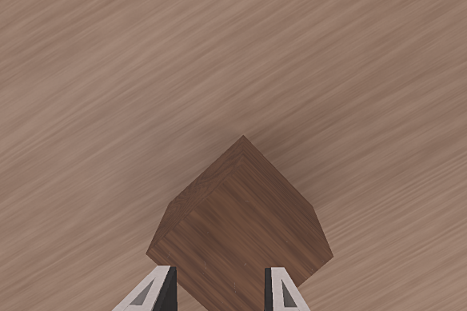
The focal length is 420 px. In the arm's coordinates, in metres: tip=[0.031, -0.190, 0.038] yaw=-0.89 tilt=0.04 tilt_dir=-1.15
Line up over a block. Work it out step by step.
Block: pixel (238, 234)
Going straight down, the gripper lands at: (225, 247)
Error right in the picture ≈ 0.005 m
Error up in the picture ≈ 0.005 m
Picture right, in the arm's axes = (cos(yaw), sin(yaw)) = (cos(-0.89), sin(-0.89)) = (0.629, -0.777)
Picture up, in the arm's axes = (-sin(yaw), cos(yaw)) = (0.777, 0.629)
Move = error right × picture right + error up × picture up = 0.005 × (0.629, -0.777) + 0.005 × (0.777, 0.629) = (0.007, -0.001) m
Goal = tip + move = (0.031, -0.190) + (0.007, -0.001) = (0.038, -0.191) m
Length of the move = √(0.007² + (-0.001)²) = 0.007 m
Lined up before the move (within 0.02 m)? 0.007 < 0.02, so yes
